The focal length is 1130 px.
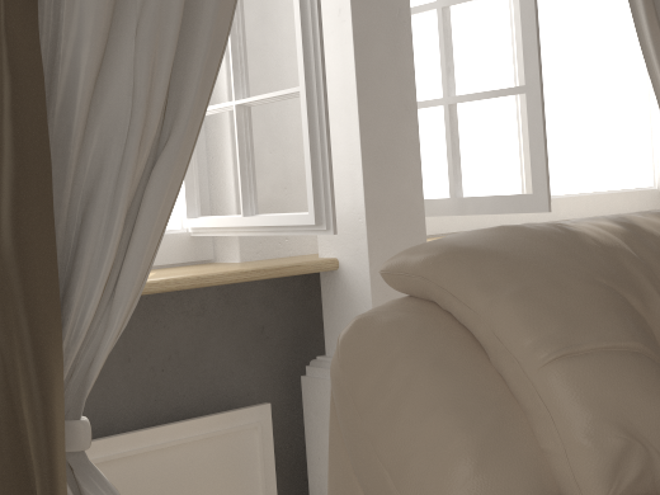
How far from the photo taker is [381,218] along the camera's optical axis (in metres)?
2.81

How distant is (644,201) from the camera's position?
4.25 metres

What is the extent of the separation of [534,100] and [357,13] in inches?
20.2

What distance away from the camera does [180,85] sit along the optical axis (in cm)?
208

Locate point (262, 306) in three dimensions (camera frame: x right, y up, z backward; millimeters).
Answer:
(-182, -157, -3025)

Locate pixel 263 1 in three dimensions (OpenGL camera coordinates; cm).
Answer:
(-18, 67, -303)

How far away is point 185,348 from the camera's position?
9.45 ft

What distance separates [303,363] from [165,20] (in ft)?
4.41

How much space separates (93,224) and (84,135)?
16 centimetres

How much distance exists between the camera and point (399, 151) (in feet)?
9.33

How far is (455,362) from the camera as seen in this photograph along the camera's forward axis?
162cm

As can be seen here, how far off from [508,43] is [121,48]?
2.09 meters

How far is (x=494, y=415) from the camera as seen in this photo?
155cm

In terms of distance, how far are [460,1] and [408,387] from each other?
5.57 ft

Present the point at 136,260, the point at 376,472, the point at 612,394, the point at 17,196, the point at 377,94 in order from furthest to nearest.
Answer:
the point at 377,94, the point at 136,260, the point at 17,196, the point at 376,472, the point at 612,394

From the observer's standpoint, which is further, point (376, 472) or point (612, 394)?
point (376, 472)

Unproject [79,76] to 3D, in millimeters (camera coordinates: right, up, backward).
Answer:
(-429, 293, -1924)

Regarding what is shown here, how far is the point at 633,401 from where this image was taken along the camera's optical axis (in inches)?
59.8

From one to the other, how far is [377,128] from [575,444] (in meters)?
1.43

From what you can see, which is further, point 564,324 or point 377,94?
point 377,94

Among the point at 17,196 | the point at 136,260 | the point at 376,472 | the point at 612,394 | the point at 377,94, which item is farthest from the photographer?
the point at 377,94

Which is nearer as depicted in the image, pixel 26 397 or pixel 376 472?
pixel 376 472

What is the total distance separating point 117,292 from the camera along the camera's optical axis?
1962mm
